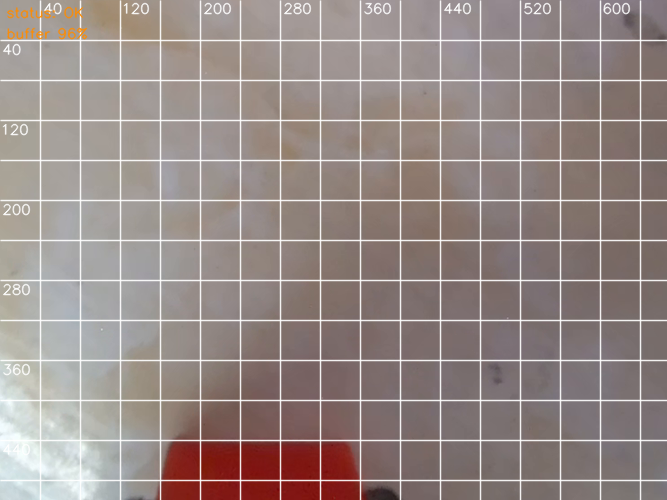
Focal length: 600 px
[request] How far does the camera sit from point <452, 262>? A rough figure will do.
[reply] 0.11 metres
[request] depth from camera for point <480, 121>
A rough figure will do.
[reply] 0.10 metres
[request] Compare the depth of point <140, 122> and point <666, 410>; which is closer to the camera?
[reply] point <140, 122>
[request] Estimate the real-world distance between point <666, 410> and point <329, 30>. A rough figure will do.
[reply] 0.09 metres
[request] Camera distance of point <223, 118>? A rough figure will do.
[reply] 0.10 metres
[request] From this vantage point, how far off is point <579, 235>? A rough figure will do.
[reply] 0.11 metres
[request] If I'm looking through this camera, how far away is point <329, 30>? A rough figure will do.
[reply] 0.10 metres
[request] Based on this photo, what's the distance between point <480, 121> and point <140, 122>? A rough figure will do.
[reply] 0.06 metres
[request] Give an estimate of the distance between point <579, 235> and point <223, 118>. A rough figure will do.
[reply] 0.06 metres
